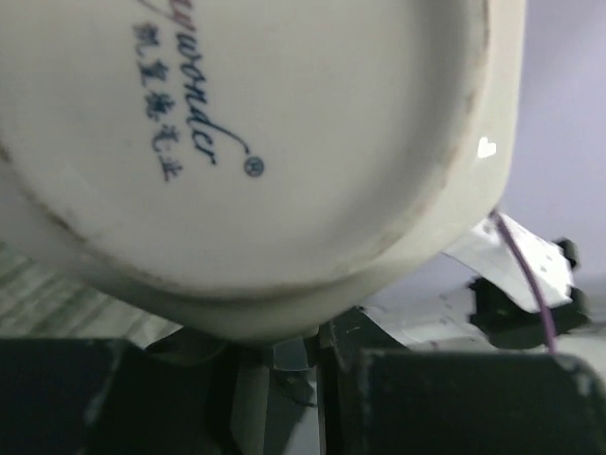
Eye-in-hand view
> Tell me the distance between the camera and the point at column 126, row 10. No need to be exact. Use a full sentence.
In camera coordinates, the point at column 126, row 10 has a depth of 63 millimetres.
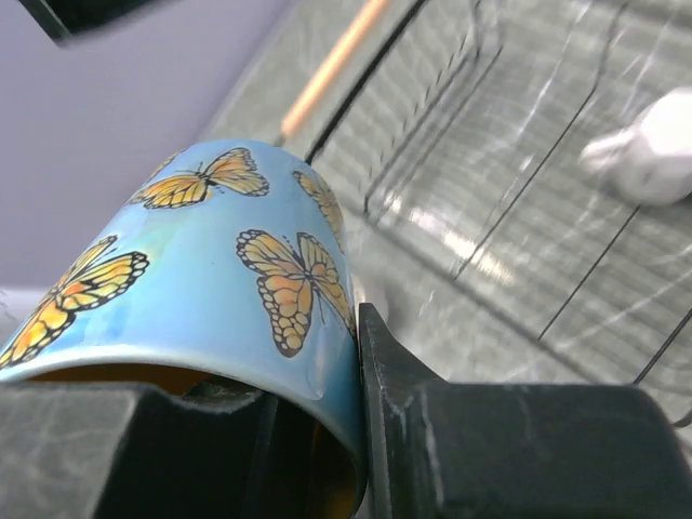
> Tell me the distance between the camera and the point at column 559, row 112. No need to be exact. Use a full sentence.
In camera coordinates, the point at column 559, row 112 has a depth of 538 millimetres.
